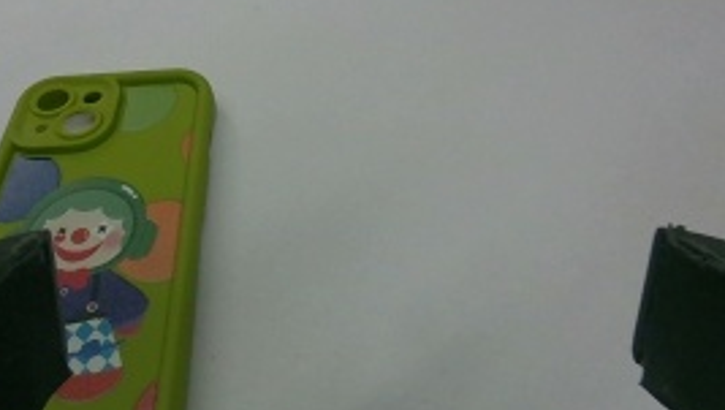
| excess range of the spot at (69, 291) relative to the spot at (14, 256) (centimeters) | 8.8 |
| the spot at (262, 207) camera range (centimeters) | 20.0 |
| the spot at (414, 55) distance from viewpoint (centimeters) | 25.5 |
